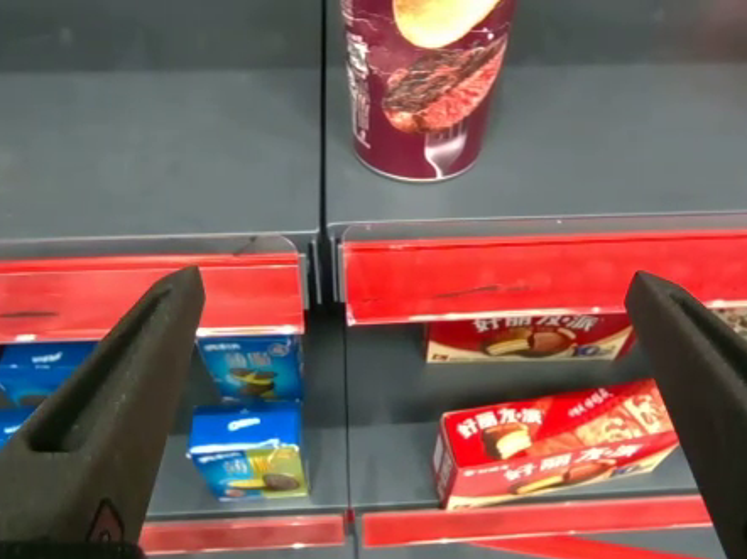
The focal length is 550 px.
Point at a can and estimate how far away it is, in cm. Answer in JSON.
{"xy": [425, 44], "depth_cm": 20.9}
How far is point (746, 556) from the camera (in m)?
0.08
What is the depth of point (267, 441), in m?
0.47
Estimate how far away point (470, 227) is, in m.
0.25
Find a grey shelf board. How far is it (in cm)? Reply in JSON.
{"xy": [661, 119], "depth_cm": 29.3}
